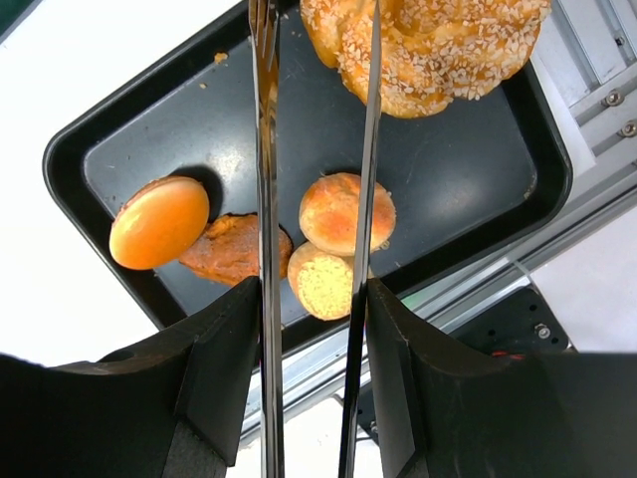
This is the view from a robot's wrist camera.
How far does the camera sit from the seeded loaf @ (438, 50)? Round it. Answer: The camera is 21 centimeters from the seeded loaf @ (438, 50).
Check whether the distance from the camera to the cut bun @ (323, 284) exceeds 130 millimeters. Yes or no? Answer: Yes
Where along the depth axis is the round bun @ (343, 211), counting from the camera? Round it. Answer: That's 26 centimeters.
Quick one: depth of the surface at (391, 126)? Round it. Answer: It's 29 centimeters away.
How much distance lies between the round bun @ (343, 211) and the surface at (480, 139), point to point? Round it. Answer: About 12 centimeters.
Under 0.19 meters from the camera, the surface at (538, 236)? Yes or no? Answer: No
